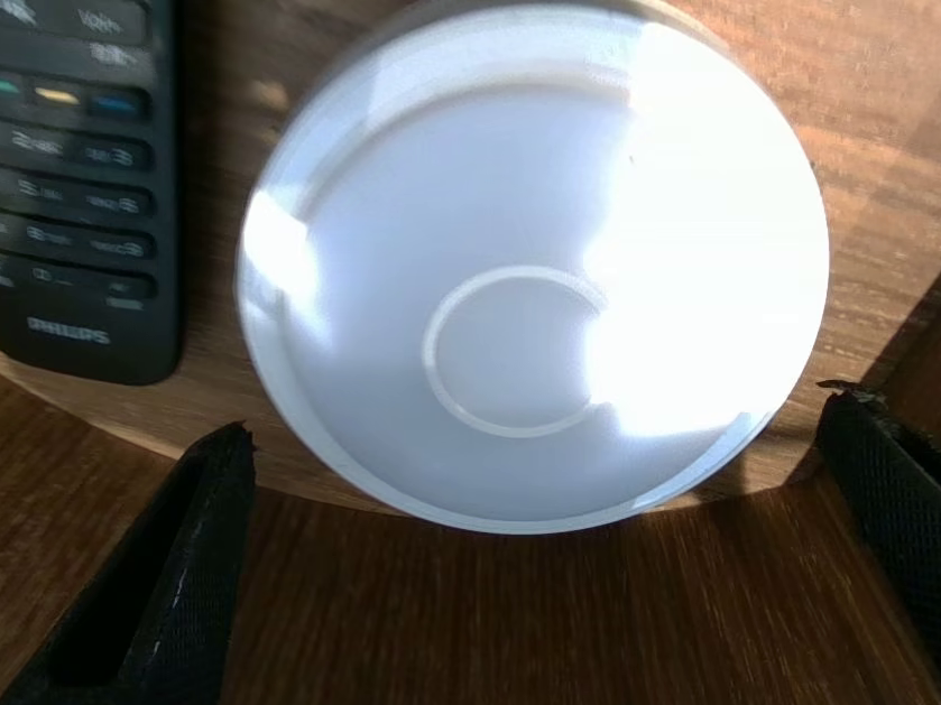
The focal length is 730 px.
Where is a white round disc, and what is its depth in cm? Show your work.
Position in the image: (528, 257)
Endpoints: (236, 267), (828, 267)
Size in pixels = 828 - 236 = 592 px
Real size ≈ 7.9 cm
Distance = focal length × real size / size in pixels = 730 × 7.9 / 592 = 9.7 cm
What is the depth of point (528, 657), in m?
0.161
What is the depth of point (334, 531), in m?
0.192
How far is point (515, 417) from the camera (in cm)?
10.4
